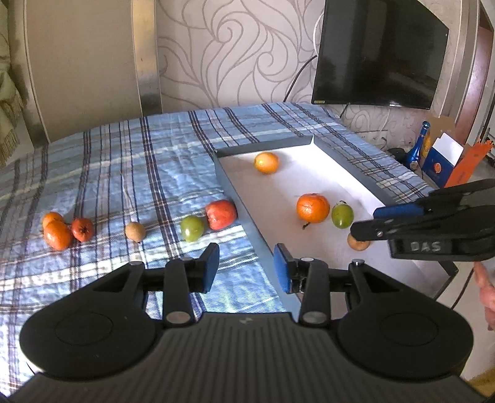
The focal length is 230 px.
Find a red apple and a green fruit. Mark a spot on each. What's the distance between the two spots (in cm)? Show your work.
Red apple: at (220, 211), depth ≈ 25.2 cm
Green fruit: at (191, 225), depth ≈ 24.1 cm
Gap in the image plane ≈ 3.3 cm
Depth gap = 25.2 − 24.1 = 1.1 cm
Total distance = √(gap in the image plane² + depth gap²) = √(3.3² + 1.1²) = 3.5 cm
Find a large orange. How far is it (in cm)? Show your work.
Location: (313, 207)
Opposite edges: (296, 208), (330, 208)
Apparent span = 330 − 296 = 34 px
Actual span ≈ 3.9 cm
Distance = focal length × actual span / apparent span = 230 × 3.9 / 34 = 26.4 cm
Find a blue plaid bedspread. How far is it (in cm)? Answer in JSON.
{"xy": [148, 171], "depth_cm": 34.3}
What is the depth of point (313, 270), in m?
0.09
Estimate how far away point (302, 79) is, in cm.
69.3
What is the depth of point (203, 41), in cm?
50.9
